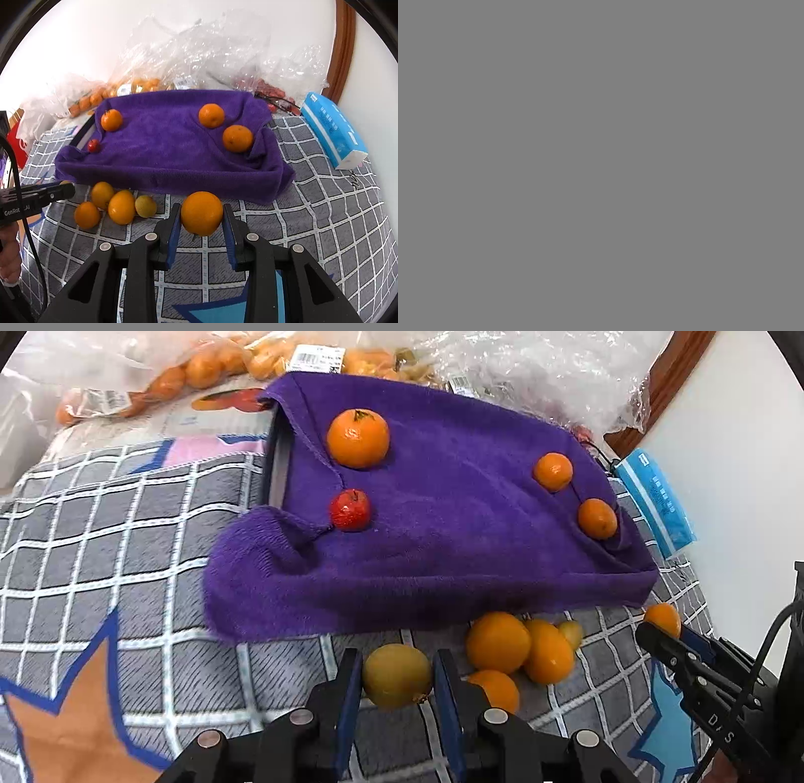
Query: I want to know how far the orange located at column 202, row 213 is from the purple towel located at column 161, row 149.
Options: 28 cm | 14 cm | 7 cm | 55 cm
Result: 14 cm
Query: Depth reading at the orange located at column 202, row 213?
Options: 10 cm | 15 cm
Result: 10 cm
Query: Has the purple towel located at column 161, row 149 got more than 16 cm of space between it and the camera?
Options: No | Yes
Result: Yes
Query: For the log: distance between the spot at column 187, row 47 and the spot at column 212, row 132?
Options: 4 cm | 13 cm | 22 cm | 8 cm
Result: 22 cm
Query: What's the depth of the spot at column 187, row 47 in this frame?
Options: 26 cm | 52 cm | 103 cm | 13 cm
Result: 26 cm
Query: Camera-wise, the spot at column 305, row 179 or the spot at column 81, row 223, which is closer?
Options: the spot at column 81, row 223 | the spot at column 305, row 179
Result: the spot at column 81, row 223
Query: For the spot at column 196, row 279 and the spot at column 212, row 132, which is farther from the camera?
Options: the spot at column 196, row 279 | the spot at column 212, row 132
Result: the spot at column 212, row 132
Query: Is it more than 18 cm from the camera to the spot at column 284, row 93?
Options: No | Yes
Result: Yes
